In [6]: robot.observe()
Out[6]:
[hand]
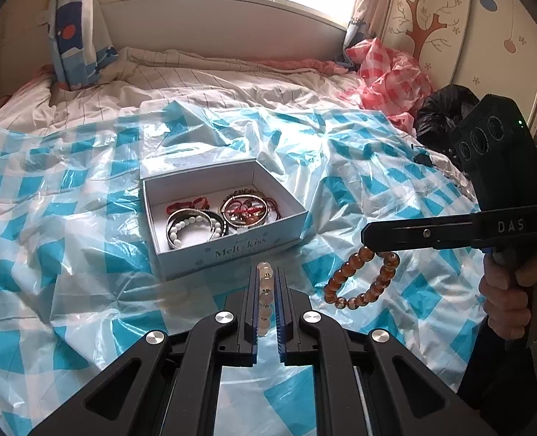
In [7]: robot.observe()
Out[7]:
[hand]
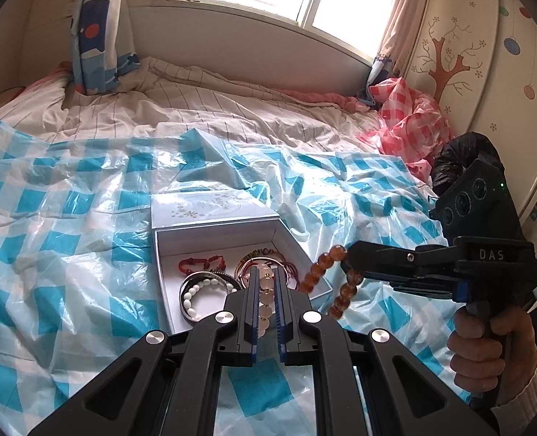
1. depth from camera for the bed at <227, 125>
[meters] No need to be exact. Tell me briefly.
Close to 0.57 meters.
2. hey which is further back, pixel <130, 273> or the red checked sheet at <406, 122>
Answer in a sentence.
I'd go with the red checked sheet at <406, 122>.
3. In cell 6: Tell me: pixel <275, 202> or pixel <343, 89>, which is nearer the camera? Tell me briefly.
pixel <275, 202>
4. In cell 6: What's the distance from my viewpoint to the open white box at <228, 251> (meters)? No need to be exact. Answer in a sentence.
The camera is 0.23 meters from the open white box at <228, 251>.
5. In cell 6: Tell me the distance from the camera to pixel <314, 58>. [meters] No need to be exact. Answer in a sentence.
It's 1.07 meters away.
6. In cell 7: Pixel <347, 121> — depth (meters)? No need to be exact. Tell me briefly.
Roughly 0.99 meters.
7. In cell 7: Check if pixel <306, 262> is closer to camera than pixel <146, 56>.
Yes.
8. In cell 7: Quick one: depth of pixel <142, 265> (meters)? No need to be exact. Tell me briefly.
Close to 0.25 meters.
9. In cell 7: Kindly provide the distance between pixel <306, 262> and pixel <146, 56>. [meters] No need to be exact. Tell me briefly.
About 0.98 meters, straight-line.
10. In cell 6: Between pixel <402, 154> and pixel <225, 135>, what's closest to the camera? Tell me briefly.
Closer: pixel <225, 135>
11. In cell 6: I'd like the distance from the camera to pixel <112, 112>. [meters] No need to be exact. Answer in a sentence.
It's about 0.45 meters away.
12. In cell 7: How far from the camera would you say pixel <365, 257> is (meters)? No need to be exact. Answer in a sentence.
I'd estimate 0.13 meters.
